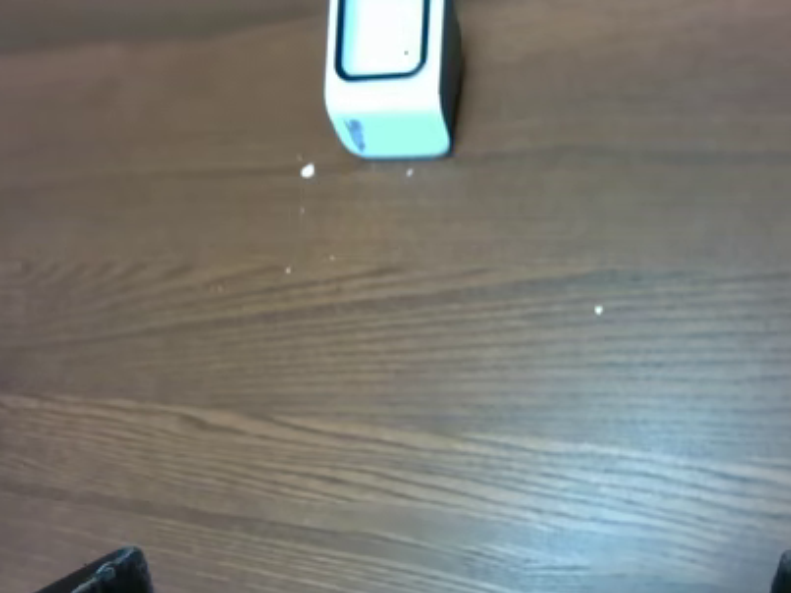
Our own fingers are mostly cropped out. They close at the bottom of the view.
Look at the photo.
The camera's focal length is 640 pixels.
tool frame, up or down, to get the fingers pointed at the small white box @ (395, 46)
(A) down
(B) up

B

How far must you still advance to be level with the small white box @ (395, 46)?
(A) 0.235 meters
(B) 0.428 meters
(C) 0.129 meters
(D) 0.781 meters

B

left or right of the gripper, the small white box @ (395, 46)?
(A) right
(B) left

B

